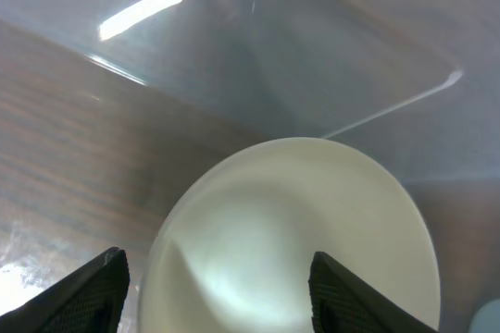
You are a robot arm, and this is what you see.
Fingertips to the white bowl at (298,198), what's the distance?
A) 7 cm
B) 24 cm
C) 13 cm
-> A)
